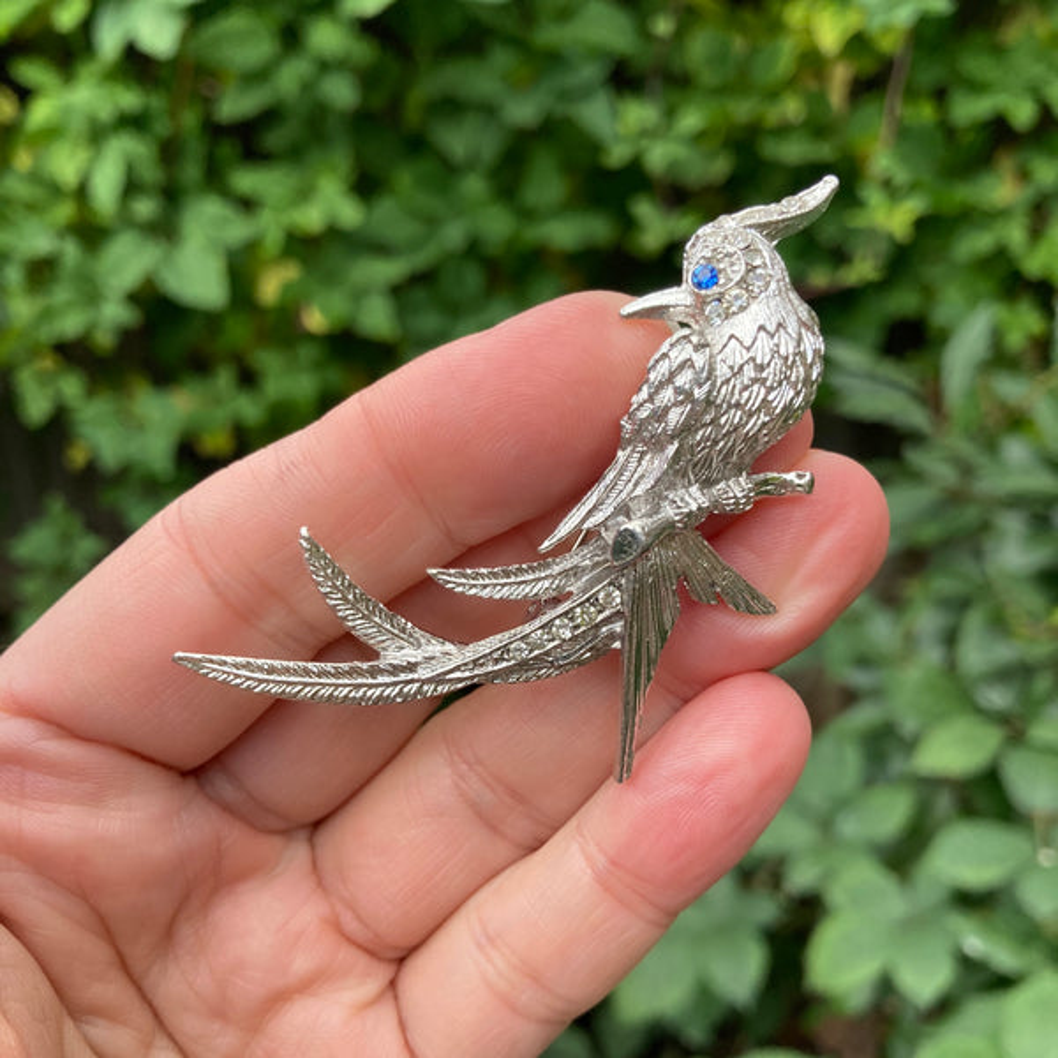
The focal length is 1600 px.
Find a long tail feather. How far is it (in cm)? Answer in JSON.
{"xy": [321, 679], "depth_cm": 15.9}
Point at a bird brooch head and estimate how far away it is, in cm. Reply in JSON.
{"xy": [734, 261], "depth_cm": 15.6}
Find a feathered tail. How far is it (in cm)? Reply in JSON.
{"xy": [519, 651], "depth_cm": 16.0}
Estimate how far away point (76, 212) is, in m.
0.206
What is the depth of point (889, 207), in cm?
20.6
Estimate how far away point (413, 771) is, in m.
0.173
